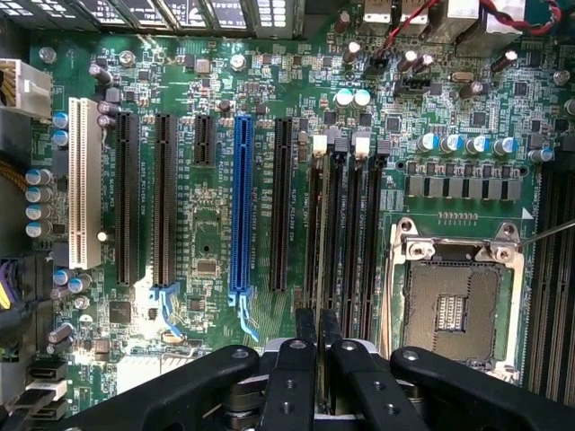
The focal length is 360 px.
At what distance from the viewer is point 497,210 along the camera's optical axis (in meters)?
0.189

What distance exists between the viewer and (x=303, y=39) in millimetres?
183

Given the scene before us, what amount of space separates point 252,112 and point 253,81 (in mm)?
16

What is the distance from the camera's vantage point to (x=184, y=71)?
0.601 ft

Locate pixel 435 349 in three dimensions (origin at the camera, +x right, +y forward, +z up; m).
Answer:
(0.082, 0.193, -0.072)

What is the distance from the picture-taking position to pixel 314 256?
189 mm

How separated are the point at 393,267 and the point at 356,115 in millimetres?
83

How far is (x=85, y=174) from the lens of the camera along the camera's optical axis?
0.173 m

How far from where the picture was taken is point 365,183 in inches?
7.35

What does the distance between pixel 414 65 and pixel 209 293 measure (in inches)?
6.33

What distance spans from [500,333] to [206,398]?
175 millimetres

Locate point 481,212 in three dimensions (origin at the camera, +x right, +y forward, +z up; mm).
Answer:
(105, 189, 4)

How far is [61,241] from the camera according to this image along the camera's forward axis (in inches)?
7.42

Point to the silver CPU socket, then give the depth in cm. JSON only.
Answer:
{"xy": [454, 305], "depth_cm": 19.2}

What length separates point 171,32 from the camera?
0.182 m

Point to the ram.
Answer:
(322, 228)
